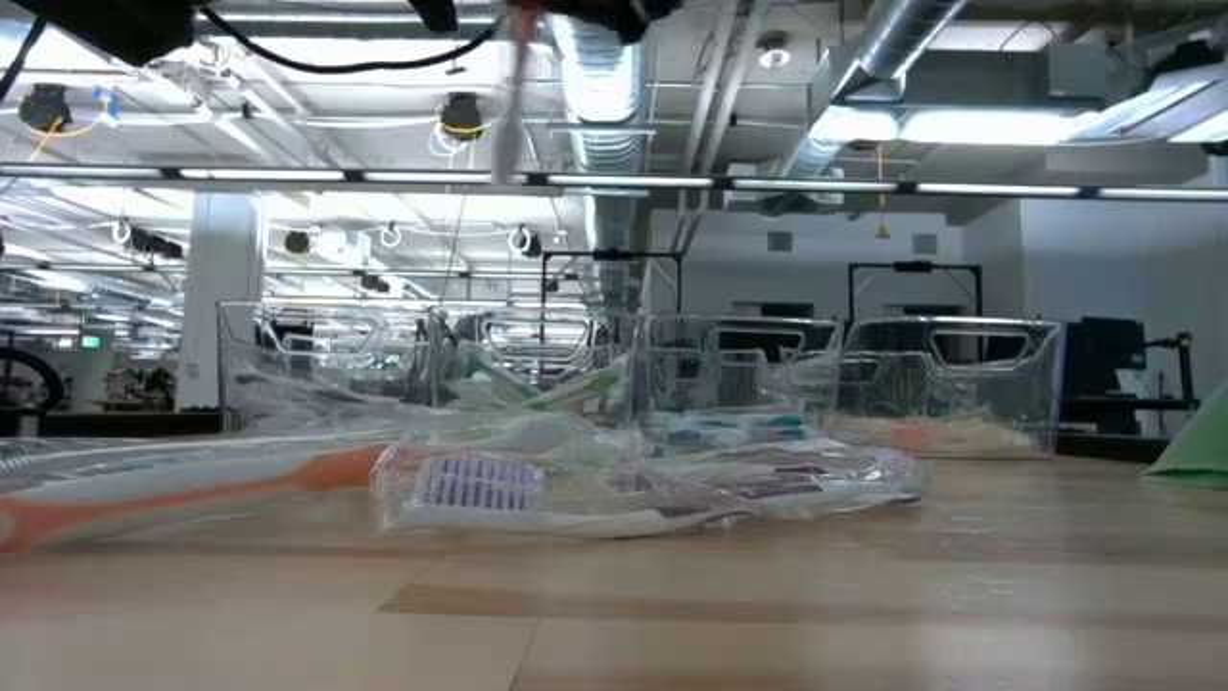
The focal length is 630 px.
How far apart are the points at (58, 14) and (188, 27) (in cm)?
6.1
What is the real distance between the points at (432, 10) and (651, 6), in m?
0.134
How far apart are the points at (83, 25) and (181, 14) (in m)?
0.054
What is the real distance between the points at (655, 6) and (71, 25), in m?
0.316
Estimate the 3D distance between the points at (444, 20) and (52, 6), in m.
0.197
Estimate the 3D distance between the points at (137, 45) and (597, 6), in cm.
26.3
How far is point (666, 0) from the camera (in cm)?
32.7
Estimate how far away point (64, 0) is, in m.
0.317
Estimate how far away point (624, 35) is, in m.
0.370
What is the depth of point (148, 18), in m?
0.324
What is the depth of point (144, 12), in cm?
31.1
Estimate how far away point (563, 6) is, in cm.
32.3
